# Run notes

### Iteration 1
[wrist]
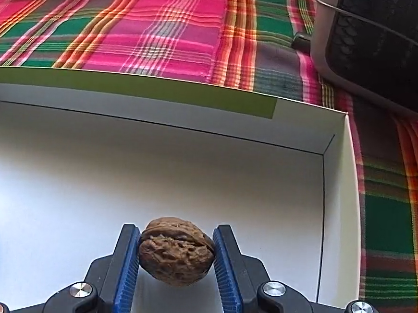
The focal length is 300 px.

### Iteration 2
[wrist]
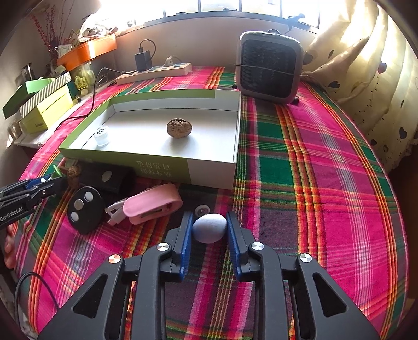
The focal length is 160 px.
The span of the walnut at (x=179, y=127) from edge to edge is 30 millimetres.
